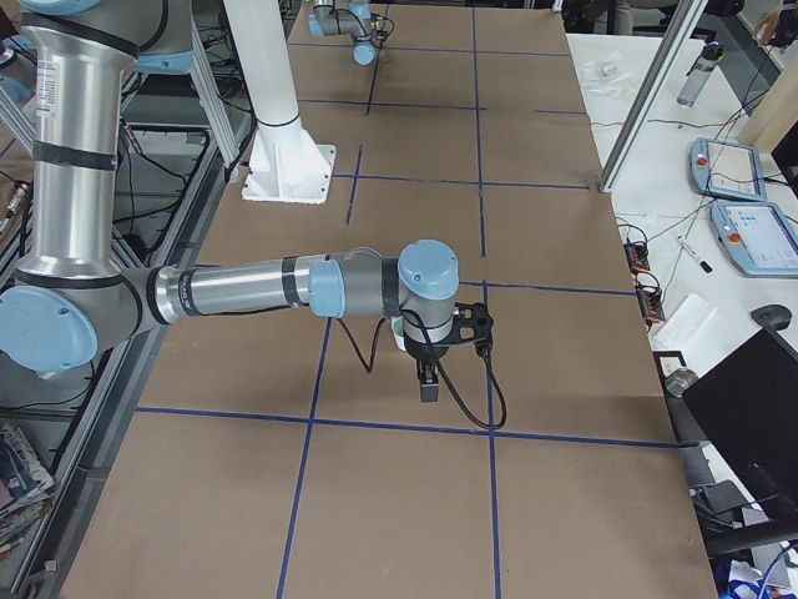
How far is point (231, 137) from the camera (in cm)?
138.8
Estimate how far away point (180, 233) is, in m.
2.367
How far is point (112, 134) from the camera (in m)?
0.582
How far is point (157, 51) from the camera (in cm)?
64.3
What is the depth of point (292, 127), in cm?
130.5
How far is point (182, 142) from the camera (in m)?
2.721
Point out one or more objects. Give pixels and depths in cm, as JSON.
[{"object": "black computer mouse", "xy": [773, 315], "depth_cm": 127.2}, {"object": "stack of books", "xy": [26, 486], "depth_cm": 151.9}, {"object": "black computer monitor", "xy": [751, 399], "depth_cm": 81.5}, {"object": "silver metal cup", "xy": [677, 381], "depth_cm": 108.4}, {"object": "aluminium frame post", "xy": [682, 23], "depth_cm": 102.2}, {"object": "grey water bottle", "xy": [695, 82], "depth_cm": 180.2}]
